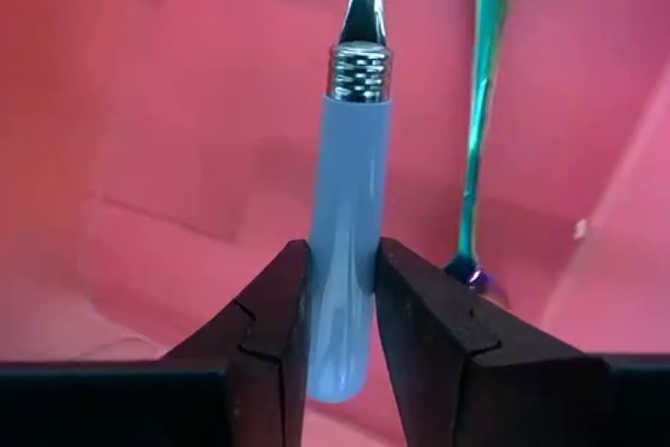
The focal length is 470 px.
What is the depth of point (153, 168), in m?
0.181
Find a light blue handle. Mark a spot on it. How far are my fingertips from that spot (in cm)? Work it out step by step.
Where the fingertips would meet: pixel (353, 268), depth ≈ 10.9 cm
Light blue handle: pixel (355, 122), depth ≈ 9.3 cm
Forward = object depth − fingertip depth = 9.3 − 10.9 = -1.6 cm
Right of the fingertips ≈ -0.1 cm
Down from the fingertips ≈ -3.2 cm
Distance = √(forward² + right² + down²) = √((-1.6)² + (-0.1)² + (-3.2)²) = 3.6 cm
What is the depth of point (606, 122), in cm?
14.3
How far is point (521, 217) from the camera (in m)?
0.154
